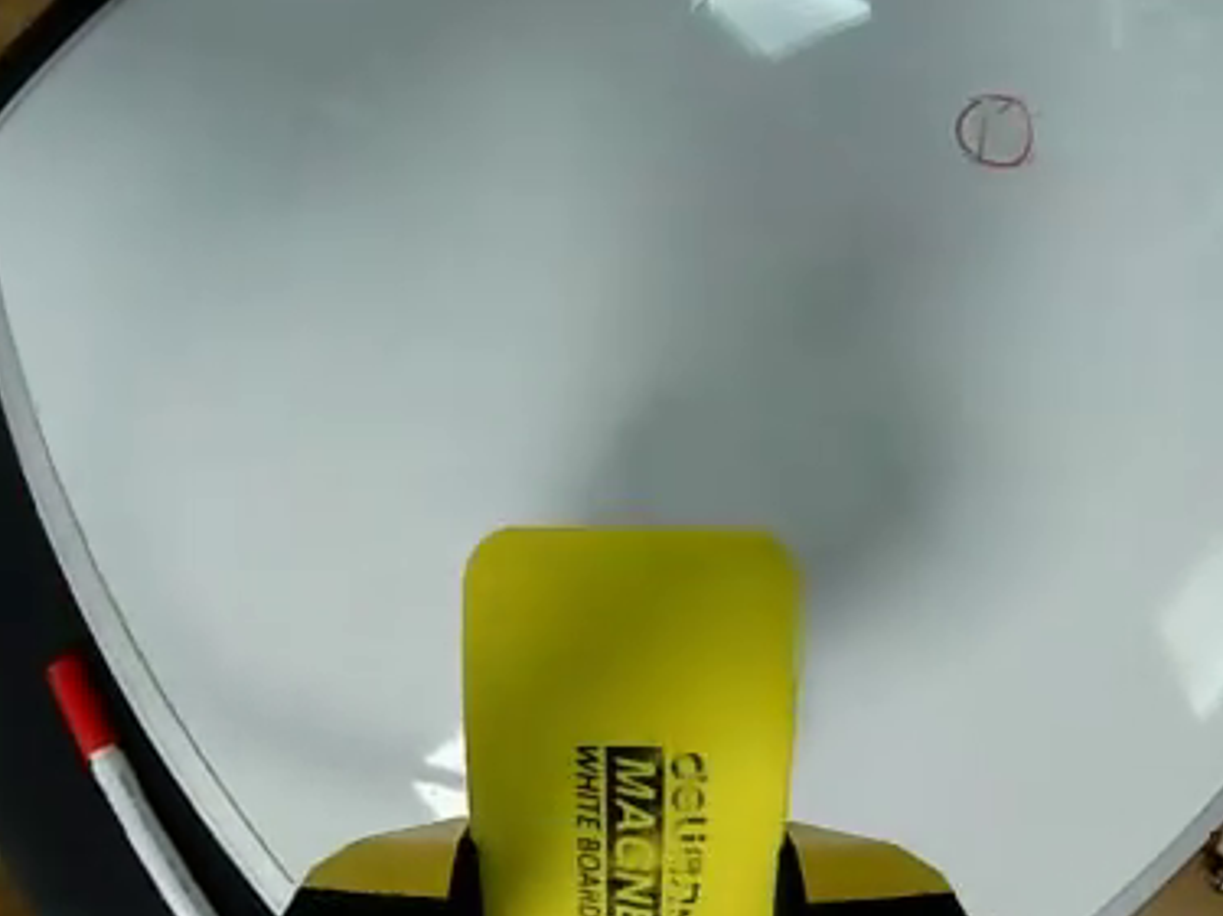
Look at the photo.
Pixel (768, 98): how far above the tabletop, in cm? 0.0cm
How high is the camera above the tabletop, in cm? 18.5cm
